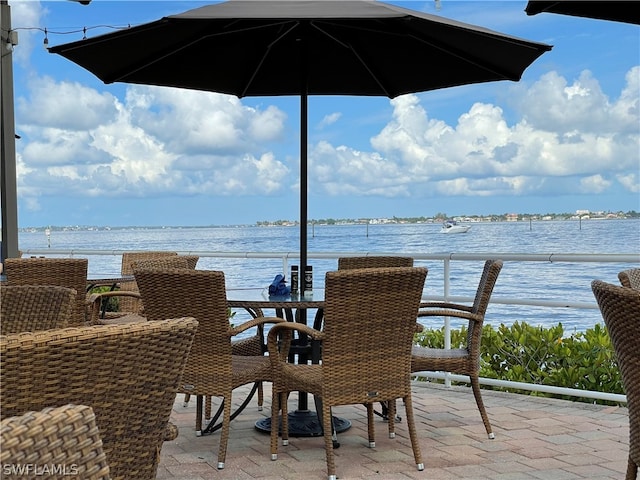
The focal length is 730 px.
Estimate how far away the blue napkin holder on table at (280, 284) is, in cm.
404.7
